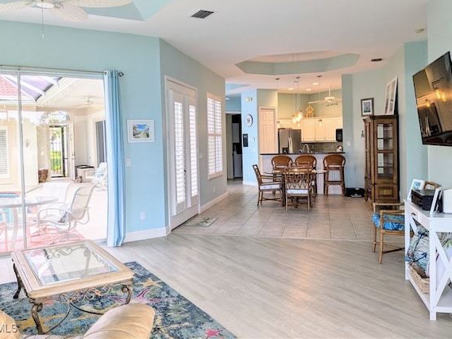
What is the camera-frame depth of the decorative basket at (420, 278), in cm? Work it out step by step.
Opposite edges: (409, 263), (429, 292)
True size parallel to the image plane ≈ 29.8 cm
Size in the image = √((429 − 409)² + (292 − 263)²) = 35 px
Focal length ≈ 360 px
Distance = focal length × true size / size in the image = 360 × 29.8 / 35 = 306.5 cm
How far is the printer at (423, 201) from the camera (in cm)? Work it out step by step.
Opposite edges: (410, 197), (433, 197)
True size parallel to the image plane ≈ 19.0 cm
Size in the image = 433 − 410 = 23 px
Distance = focal length × true size / size in the image = 360 × 19.0 / 23 = 297.4 cm
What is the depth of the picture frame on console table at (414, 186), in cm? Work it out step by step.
Opposite edges: (417, 179), (410, 200)
True size parallel to the image plane ≈ 23.3 cm
Size in the image = √((417 − 410)² + (200 − 179)²) = 22 px
Distance = focal length × true size / size in the image = 360 × 23.3 / 22 = 381.3 cm
